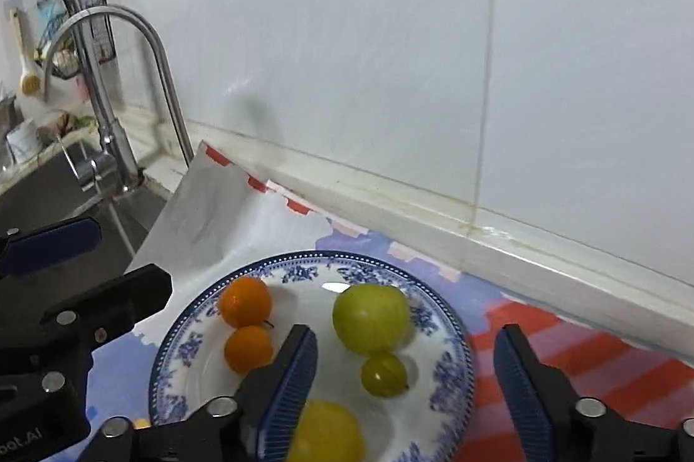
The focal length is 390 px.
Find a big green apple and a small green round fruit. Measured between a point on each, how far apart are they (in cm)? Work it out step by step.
Big green apple: pixel (370, 318), depth ≈ 22.8 cm
Small green round fruit: pixel (381, 376), depth ≈ 21.5 cm
Difference in the image plane ≈ 3.4 cm
Depth difference = 22.8 - 21.5 = 1.3 cm
Distance = √(difference in the image plane² + depth difference²) = √(3.4² + 1.3²) = 3.6 cm
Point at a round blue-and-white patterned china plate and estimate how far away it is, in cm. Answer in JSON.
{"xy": [451, 399], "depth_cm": 21.5}
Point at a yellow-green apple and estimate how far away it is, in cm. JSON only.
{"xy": [323, 443], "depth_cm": 16.4}
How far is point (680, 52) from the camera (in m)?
0.146
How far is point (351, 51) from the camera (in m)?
0.259
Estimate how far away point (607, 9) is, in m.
0.156
